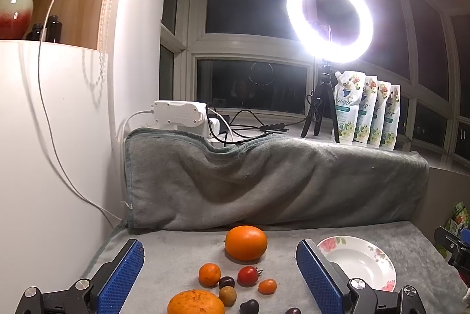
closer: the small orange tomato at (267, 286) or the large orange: small orange tomato
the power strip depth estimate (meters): 0.41
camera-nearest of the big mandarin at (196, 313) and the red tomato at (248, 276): big mandarin
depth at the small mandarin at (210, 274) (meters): 0.30
